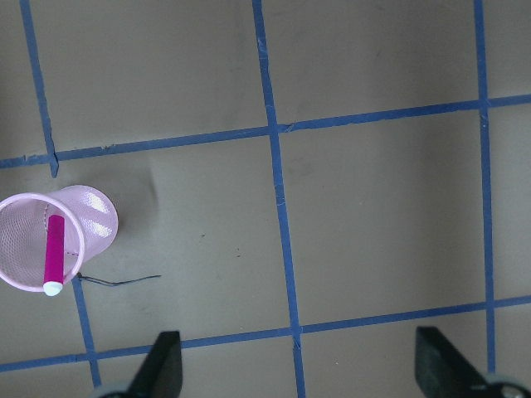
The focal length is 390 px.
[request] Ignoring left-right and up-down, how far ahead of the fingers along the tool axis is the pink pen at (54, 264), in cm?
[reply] 18 cm.
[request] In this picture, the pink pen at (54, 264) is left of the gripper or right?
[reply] Left.
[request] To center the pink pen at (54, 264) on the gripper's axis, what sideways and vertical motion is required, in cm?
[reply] Left: 20 cm, down: 2 cm.
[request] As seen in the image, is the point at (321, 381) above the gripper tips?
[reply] No.
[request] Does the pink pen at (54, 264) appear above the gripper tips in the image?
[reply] Yes.
